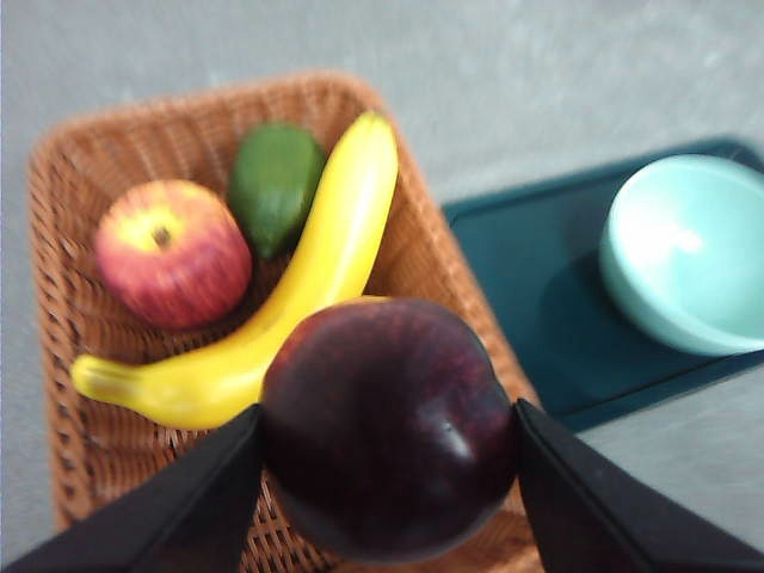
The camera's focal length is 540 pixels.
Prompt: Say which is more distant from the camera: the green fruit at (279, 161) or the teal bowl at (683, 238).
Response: the teal bowl

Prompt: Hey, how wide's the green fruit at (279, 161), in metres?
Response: 0.046 m

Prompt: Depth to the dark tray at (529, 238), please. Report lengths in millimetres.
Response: 361 mm

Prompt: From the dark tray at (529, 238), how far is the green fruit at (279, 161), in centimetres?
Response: 17.0 cm

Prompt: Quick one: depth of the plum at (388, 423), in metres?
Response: 0.102 m

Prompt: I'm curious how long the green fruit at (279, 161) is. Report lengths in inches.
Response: 2.9 in

